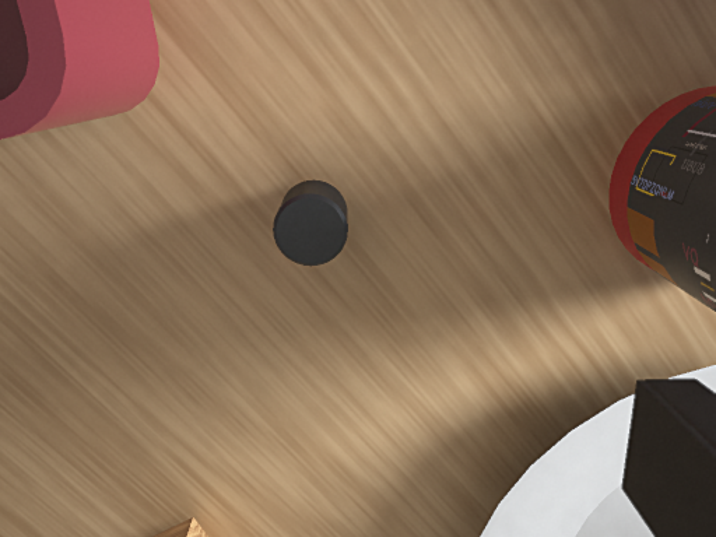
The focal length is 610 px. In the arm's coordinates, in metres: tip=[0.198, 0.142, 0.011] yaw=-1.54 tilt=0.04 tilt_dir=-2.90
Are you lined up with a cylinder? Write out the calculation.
Cylinder: pixel (311, 223)
Where the gripper would land: (316, 253)
Gap right in the image ≈ -0.002 m
Gap up in the image ≈ 0.010 m
Image right, in the arm's axes = (cos(yaw), sin(yaw)) = (cos(-1.54), sin(-1.54)) = (0.031, -1.000)
Image up, in the arm's axes = (-sin(yaw), cos(yaw)) = (1.000, 0.031)
Move = gap right × image right + gap up × image up = -0.002 × (0.031, -1.000) + 0.010 × (1.000, 0.031) = (0.010, 0.002) m
New position = tip + move = (0.198, 0.142) + (0.010, 0.002) = (0.208, 0.144) m
Length of the move = √(0.010² + 0.002²) = 0.010 m
Lined up (within 0.02 m)? 0.010 < 0.02, so yes
